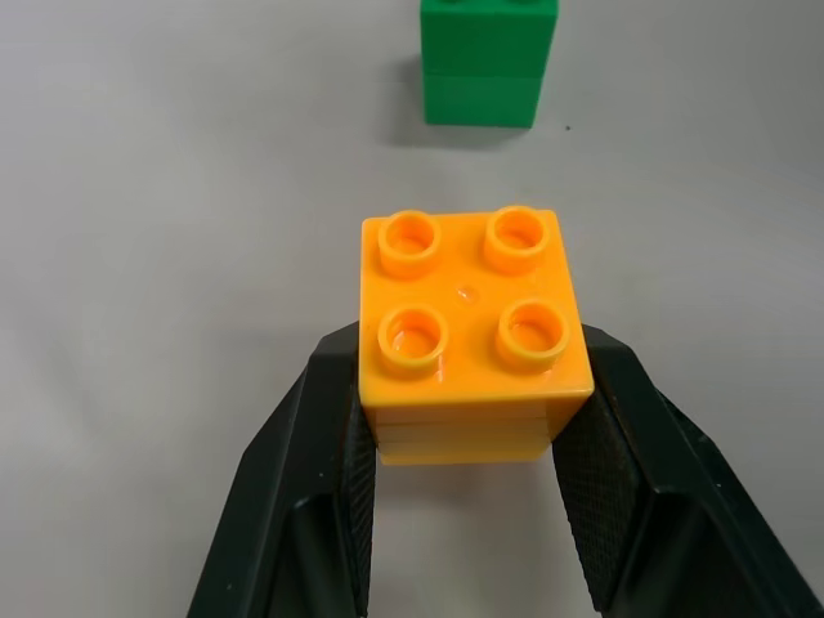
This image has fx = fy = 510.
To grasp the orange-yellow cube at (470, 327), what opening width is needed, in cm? 3.2
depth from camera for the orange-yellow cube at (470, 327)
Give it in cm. 7.4
